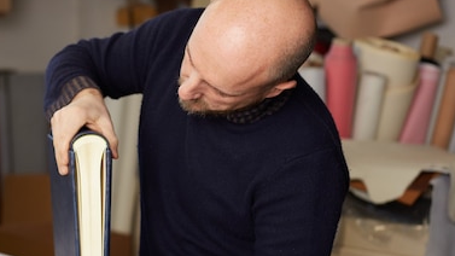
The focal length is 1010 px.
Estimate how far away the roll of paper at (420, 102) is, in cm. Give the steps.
Edge pixels: (432, 62), (410, 143)
Real size ≈ 32.8 cm
Size in pixels = √((432 − 410)² + (143 − 62)²) = 84 px
Depth = focal length × real size / size in pixels = 1010 × 32.8 / 84 = 394.4 cm
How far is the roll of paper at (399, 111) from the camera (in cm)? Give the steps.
Edge pixels: (402, 85), (383, 141)
Real size ≈ 22.9 cm
Size in pixels = √((402 − 383)² + (141 − 85)²) = 59 px
Depth = focal length × real size / size in pixels = 1010 × 22.9 / 59 = 392.0 cm
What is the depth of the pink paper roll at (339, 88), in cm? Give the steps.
Edge pixels: (339, 38), (344, 138)
Real size ≈ 38.1 cm
Size in pixels = √((344 − 339)² + (138 − 38)²) = 100 px
Depth = focal length × real size / size in pixels = 1010 × 38.1 / 100 = 384.8 cm
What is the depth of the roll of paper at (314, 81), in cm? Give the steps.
Edge pixels: (299, 70), (325, 100)
Real size ≈ 14.9 cm
Size in pixels = √((325 − 299)² + (100 − 70)²) = 40 px
Depth = focal length × real size / size in pixels = 1010 × 14.9 / 40 = 376.2 cm
